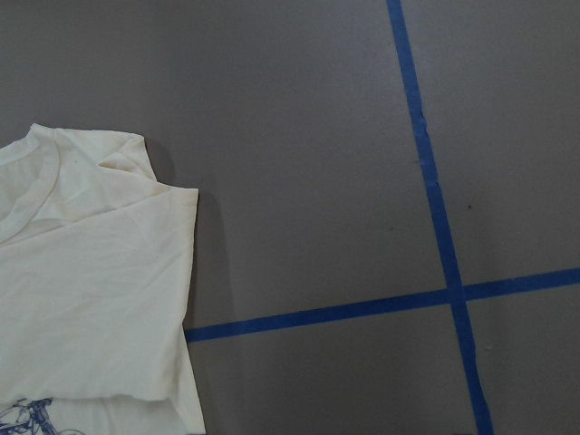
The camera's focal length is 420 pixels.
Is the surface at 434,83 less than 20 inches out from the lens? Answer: yep
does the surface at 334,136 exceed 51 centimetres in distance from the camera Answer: nope
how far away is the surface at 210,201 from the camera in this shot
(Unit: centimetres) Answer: 32.8 centimetres
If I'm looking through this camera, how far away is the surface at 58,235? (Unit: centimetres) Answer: 34.6 centimetres
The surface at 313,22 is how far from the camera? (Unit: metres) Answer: 0.331 metres
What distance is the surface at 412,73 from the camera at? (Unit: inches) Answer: 12.2 inches
